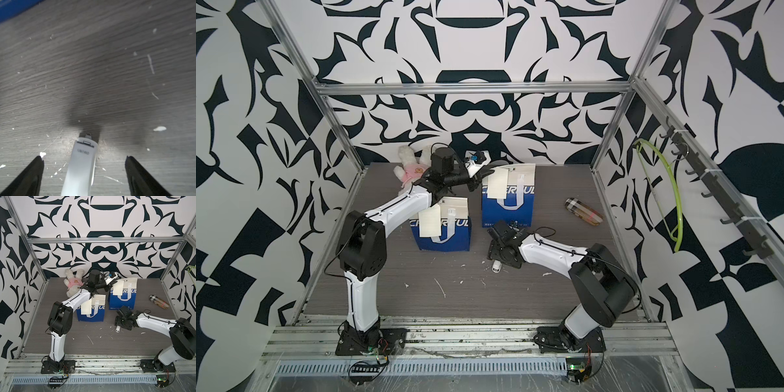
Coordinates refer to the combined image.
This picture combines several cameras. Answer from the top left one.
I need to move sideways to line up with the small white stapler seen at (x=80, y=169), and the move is 0.006 m left.
